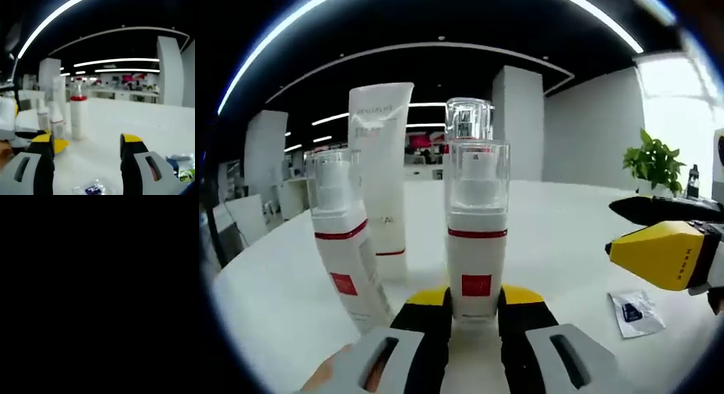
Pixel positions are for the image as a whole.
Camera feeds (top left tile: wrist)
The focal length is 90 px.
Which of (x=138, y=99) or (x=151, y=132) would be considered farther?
(x=138, y=99)

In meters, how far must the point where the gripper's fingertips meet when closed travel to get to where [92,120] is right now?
0.293

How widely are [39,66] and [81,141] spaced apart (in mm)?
4960

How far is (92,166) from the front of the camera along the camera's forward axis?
144 millimetres

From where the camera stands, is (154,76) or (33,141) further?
(154,76)

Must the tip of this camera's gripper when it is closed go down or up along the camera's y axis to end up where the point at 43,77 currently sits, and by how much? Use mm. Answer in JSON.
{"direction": "up", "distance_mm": 1035}

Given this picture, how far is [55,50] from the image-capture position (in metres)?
3.128

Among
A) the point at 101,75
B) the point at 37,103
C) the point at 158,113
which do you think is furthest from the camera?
the point at 101,75

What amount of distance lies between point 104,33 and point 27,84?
15.107 ft

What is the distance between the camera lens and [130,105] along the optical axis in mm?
767

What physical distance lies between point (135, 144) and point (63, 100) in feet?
0.744

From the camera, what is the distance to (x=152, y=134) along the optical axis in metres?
0.268

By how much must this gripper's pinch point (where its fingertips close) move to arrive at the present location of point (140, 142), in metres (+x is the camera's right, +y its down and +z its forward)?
(0.055, -0.002, -0.045)

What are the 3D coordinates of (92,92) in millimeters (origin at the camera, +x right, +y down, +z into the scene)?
(-169, -170, 2884)

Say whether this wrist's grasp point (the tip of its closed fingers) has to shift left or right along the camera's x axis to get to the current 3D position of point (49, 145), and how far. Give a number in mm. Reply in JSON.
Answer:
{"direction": "left", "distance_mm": 45}

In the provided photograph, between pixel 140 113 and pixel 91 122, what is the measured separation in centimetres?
34.9

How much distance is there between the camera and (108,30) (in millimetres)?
2045

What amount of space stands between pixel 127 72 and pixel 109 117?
485.0cm

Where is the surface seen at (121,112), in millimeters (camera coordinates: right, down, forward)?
(157, 99, 545)

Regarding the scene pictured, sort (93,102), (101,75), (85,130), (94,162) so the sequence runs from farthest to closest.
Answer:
(101,75), (93,102), (85,130), (94,162)

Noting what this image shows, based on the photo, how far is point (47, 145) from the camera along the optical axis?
6.5 centimetres

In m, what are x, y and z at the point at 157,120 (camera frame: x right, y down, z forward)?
(0.348, 0.128, 0.391)

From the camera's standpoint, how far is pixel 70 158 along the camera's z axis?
6.36 inches

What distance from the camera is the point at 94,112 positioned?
1.767ft

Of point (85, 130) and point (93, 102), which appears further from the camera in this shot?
point (93, 102)

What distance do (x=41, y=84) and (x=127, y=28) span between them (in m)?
4.309

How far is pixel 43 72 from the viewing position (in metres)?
3.490
